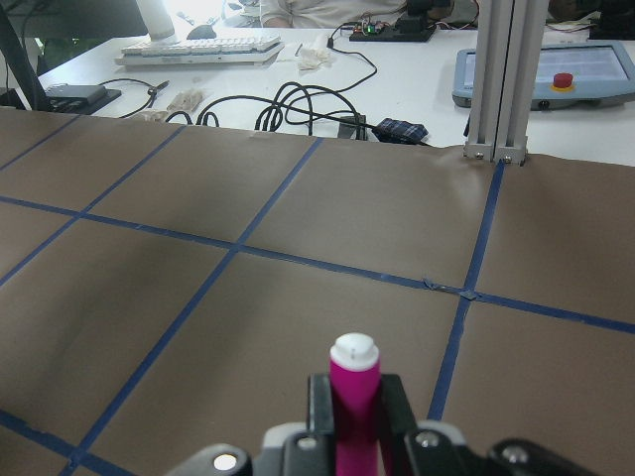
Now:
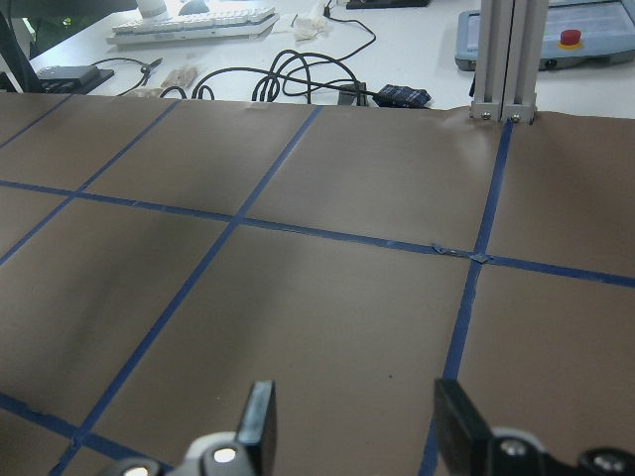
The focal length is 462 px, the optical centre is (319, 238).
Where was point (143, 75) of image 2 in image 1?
[149, 97]
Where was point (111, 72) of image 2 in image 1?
[119, 93]
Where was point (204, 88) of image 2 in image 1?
[210, 115]
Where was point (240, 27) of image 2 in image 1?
[246, 54]
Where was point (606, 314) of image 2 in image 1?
[586, 355]
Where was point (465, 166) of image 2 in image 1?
[458, 203]
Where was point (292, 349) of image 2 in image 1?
[285, 377]
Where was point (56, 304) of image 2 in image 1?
[57, 324]
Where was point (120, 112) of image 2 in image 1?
[127, 135]
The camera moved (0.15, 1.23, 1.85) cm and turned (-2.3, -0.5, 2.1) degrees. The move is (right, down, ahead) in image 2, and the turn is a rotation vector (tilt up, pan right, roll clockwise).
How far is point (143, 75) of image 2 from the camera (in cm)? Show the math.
Same point in image 1: (149, 97)
Lens distortion: small
Corrected for the turn = (149, 97) rotated by (2.3, 0.5, -2.1) degrees = (146, 83)
Disparity in y = 83 − 75 = 8 px, too small to triangulate
Depth ≈ 99.9 cm
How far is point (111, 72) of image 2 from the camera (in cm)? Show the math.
Same point in image 1: (119, 93)
Lens distortion: small
Corrected for the turn = (119, 93) rotated by (2.3, 0.5, -2.1) degrees = (116, 80)
Disparity in y = 80 − 72 = 8 px, too small to triangulate
Depth ≈ 104.7 cm
